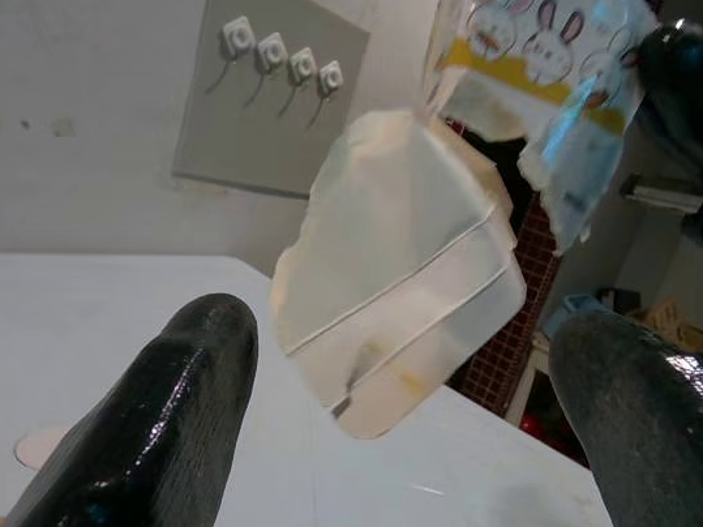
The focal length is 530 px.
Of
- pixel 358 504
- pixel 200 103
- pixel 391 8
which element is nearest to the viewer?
pixel 358 504

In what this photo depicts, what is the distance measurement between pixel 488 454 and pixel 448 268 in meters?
0.38

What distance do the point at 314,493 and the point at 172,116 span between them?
559 mm

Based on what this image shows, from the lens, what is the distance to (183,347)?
2.95 inches

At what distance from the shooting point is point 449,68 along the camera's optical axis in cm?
15.8

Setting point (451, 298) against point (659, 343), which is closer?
point (659, 343)

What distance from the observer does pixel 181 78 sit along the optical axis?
719mm

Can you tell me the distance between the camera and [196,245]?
2.687 ft

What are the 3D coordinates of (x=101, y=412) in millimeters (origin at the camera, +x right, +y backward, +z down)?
(-31, -66, 19)

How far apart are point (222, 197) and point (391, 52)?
412 mm

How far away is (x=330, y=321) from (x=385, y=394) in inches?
1.01

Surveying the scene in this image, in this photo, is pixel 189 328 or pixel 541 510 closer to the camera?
pixel 189 328

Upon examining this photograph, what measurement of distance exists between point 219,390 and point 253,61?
78.2cm

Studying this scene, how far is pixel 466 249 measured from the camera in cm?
15.5

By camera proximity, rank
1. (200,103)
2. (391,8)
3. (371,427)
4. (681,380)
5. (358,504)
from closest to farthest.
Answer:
(681,380), (371,427), (358,504), (200,103), (391,8)

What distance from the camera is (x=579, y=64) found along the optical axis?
0.16 m

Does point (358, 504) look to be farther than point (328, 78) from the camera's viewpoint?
No

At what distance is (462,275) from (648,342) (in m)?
0.08

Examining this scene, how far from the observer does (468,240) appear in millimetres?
156

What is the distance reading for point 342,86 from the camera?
2.970 ft

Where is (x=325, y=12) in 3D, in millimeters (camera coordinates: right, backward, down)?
(-41, -843, -393)

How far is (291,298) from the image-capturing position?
158mm

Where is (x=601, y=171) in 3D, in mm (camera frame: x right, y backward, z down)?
(79, -165, -29)
